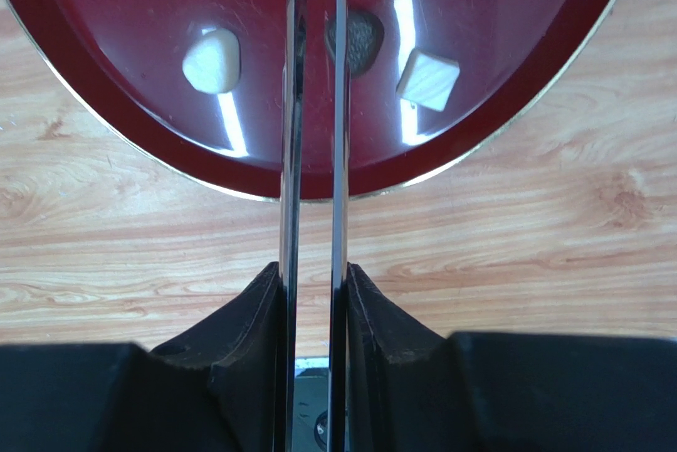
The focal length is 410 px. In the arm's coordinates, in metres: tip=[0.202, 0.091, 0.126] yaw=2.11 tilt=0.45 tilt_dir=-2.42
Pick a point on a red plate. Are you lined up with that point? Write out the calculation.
Red plate: at (112, 43)
Where the gripper would land: (326, 180)
Offset right in the image ≈ -0.122 m
Offset up in the image ≈ 0.077 m
Image right, in the arm's axes = (cos(yaw), sin(yaw)) = (cos(2.11), sin(2.11)) = (-0.513, 0.858)
Image up, in the arm's axes = (-sin(yaw), cos(yaw)) = (-0.858, -0.513)
Move = offset right · image right + offset up · image up = -0.122 · (-0.513, 0.858) + 0.077 · (-0.858, -0.513) = (-0.003, -0.144) m
Goal = tip + move = (0.202, 0.091) + (-0.003, -0.144) = (0.199, -0.053) m
Distance to move = √((-0.003)² + (-0.144)²) = 0.144 m
Lined up (within 0.02 m)? 0.144 ≥ 0.02, so no
